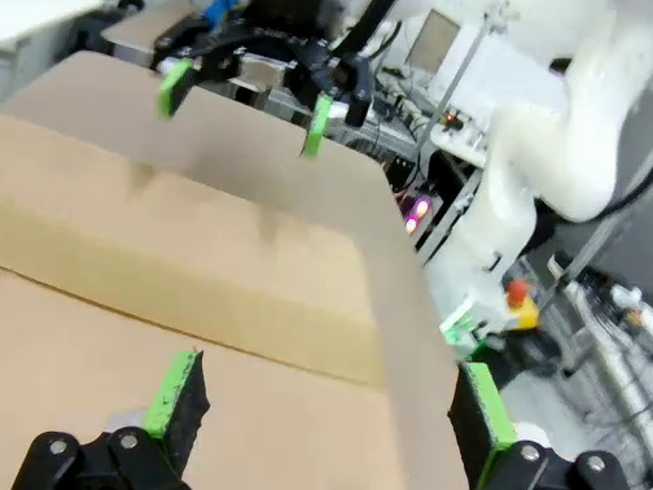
> Tell me how far into the scene the spot at (635, 421) sits, measured from the camera. Give it in centimeters. Reply in plain English.
In camera coordinates, the spot at (635, 421) has a depth of 69.3 centimetres.
> How much more distant from the viewpoint is the spot at (599, 166) than the spot at (245, 289), in centimeters? Reply in plain English.
The front-to-back separation from the spot at (245, 289) back to the spot at (599, 166) is 27.9 centimetres.
> Tell me: the spot at (4, 440) or the spot at (8, 222), which is nearer the camera? Reply in plain English.
Of the spot at (8, 222) and the spot at (4, 440), the one nearer the lens is the spot at (4, 440).
> Compute the depth of the spot at (513, 173) in camera coordinates. Give it in centimeters. Reply in plain English.
Measured from the camera, the spot at (513, 173) is 64.0 centimetres away.
> distance from camera to the spot at (601, 455), in centimeters? Reply in plain English.
Measured from the camera, the spot at (601, 455) is 9.2 centimetres away.
> The spot at (513, 173) from the spot at (8, 222), distance, in centimeters? Reply in plain English.
The spot at (513, 173) and the spot at (8, 222) sit about 62.3 centimetres from each other.
